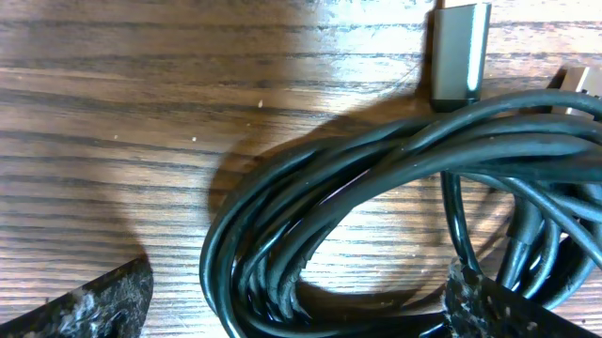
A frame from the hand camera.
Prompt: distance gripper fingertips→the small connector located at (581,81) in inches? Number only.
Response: 3.7

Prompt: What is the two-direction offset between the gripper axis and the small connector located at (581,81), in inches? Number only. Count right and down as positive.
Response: [2.9, -2.3]

